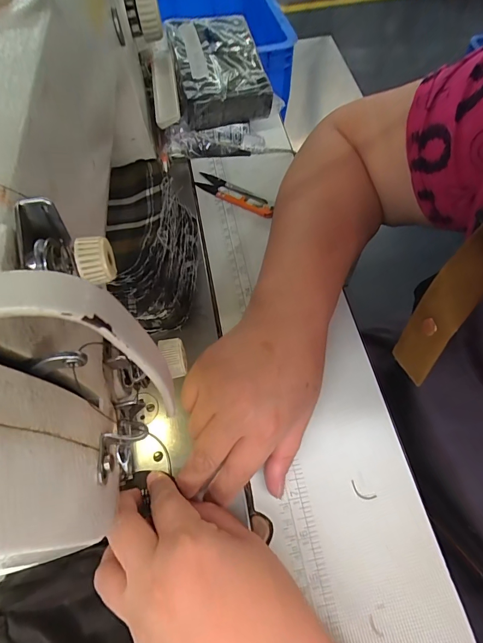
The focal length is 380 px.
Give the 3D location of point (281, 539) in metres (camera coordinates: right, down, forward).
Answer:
(0.028, 0.152, 0.263)

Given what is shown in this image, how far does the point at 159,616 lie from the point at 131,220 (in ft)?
0.885

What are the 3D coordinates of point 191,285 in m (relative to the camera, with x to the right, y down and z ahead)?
(-0.044, -0.031, 0.332)

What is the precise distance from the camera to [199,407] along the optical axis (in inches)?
10.01

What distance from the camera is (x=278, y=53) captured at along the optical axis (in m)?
0.651

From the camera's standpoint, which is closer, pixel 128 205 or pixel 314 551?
pixel 314 551

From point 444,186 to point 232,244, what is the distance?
0.625 feet

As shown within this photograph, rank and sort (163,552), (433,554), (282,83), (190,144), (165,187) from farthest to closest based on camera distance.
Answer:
(282,83)
(190,144)
(165,187)
(433,554)
(163,552)

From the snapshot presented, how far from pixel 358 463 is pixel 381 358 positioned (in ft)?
0.703

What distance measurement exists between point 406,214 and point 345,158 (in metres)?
0.076

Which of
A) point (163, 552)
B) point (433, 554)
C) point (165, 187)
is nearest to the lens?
point (163, 552)

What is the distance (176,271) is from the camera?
31.7 centimetres

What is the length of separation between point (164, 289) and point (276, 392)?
122mm

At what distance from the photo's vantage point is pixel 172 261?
0.310 meters

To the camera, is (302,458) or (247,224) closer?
(302,458)

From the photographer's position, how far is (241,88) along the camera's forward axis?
0.394 m

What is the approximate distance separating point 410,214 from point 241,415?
0.801 feet

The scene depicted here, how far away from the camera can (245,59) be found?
16.26 inches

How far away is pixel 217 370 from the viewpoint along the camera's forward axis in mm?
248

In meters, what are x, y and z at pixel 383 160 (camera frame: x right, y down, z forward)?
(0.121, -0.138, 0.322)

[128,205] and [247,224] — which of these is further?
[247,224]

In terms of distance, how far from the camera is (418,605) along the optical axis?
242 mm

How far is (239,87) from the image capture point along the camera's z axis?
1.293 ft
